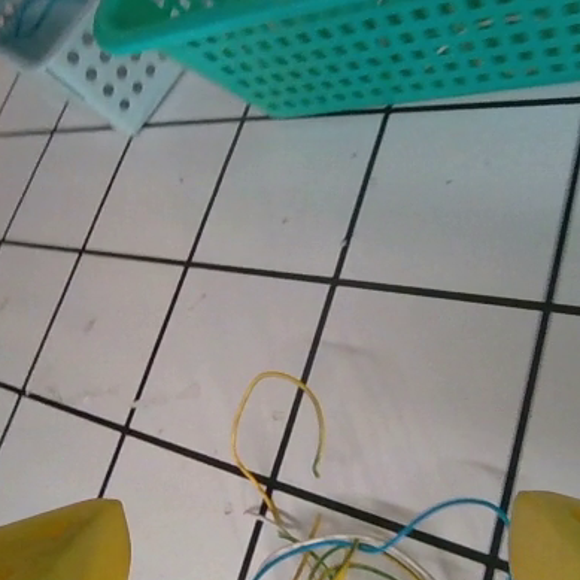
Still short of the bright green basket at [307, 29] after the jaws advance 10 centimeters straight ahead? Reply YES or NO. YES.
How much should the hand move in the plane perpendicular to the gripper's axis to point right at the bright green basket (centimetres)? Just 0.0 centimeters to the left and 6.8 centimeters up.
